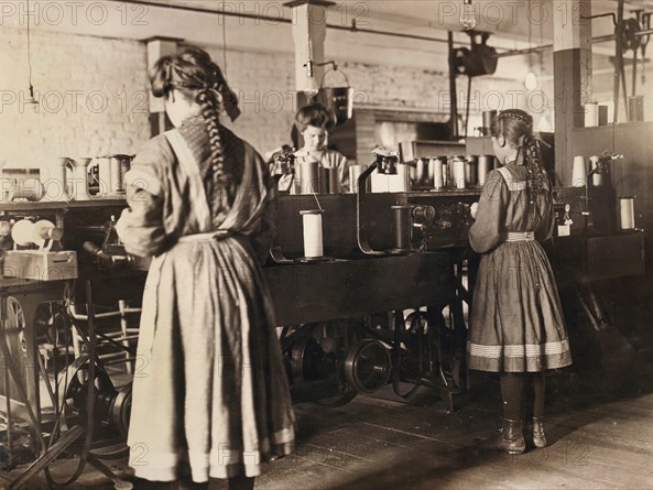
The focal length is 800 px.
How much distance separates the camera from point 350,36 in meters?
10.3

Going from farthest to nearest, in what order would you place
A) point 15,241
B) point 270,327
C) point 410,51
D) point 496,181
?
point 410,51 > point 496,181 > point 15,241 > point 270,327

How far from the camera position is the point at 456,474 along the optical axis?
3.66m

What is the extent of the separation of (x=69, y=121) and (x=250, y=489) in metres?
6.81

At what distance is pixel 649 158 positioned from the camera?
5986 mm

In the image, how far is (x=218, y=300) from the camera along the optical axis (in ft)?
8.41

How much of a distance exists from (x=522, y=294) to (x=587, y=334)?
1.41 metres

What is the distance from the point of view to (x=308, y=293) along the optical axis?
3791 millimetres

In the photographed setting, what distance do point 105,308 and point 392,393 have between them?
108 inches

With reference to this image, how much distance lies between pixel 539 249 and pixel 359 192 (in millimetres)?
1000

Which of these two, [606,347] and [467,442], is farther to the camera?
[606,347]

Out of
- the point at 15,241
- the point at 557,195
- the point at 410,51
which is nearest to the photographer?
the point at 15,241

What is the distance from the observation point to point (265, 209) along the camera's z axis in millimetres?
2801

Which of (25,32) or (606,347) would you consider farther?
(25,32)

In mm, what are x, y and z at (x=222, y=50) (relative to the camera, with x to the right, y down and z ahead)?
(-1290, -2428, 9952)

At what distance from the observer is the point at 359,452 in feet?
13.2

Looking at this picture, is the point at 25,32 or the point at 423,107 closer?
the point at 25,32

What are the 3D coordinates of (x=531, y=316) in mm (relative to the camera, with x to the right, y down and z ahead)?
(1010, 353, 3938)

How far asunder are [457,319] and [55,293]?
233cm

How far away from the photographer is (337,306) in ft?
12.8

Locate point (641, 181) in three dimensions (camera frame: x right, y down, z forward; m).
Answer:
(2.38, -0.48, 6.03)

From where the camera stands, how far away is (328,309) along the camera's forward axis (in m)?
3.88

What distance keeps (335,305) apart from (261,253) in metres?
1.09
